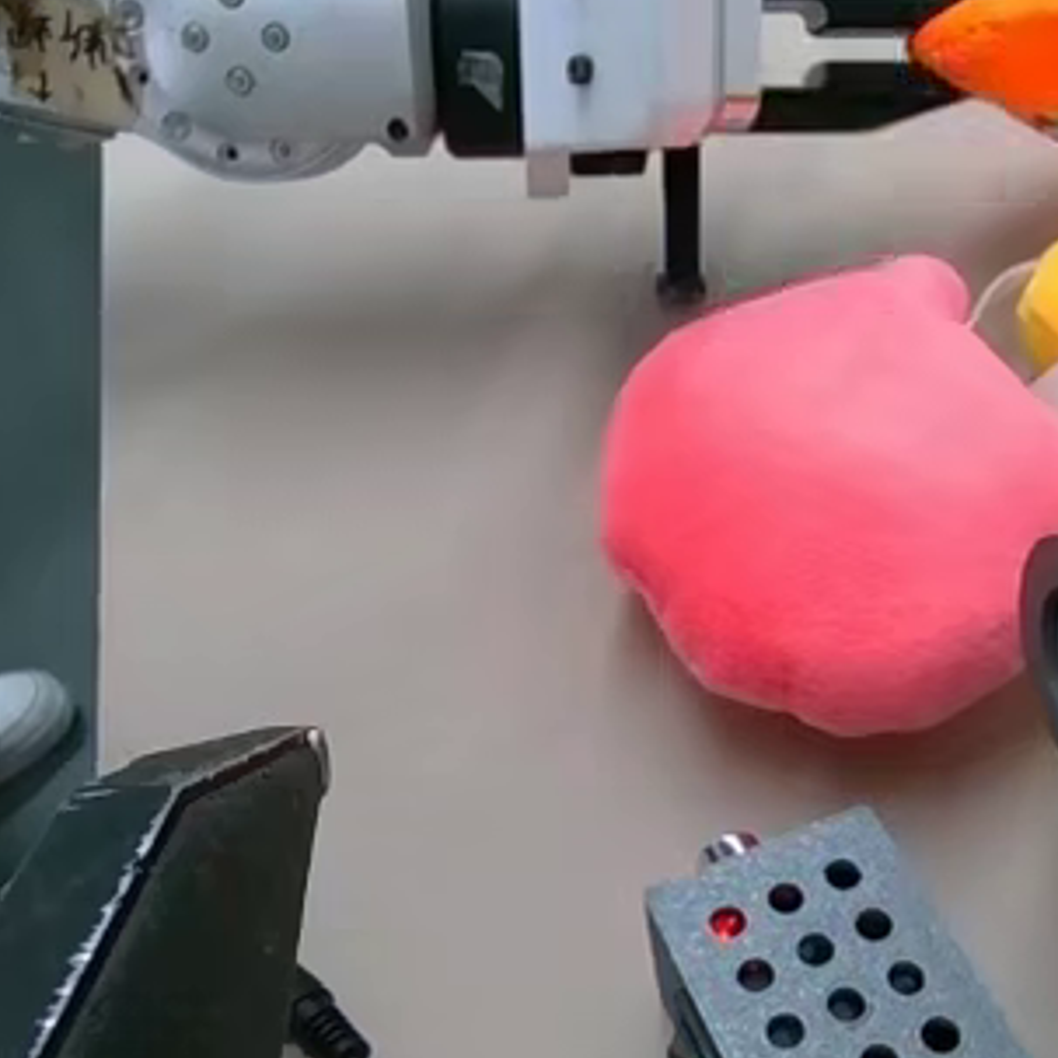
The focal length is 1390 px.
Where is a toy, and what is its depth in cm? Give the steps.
Position in the image: (836, 480)
Endpoints: (692, 673), (979, 344)
Size in the image = sqrt((979 - 692)^2 + (673 - 344)^2) = 437 px
True size ≈ 7.9 cm
Distance = focal length * true size / size in the image = 1390 * 7.9 / 437 = 25.1 cm
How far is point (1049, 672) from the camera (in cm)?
21.7
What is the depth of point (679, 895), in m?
0.211
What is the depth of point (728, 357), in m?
0.258
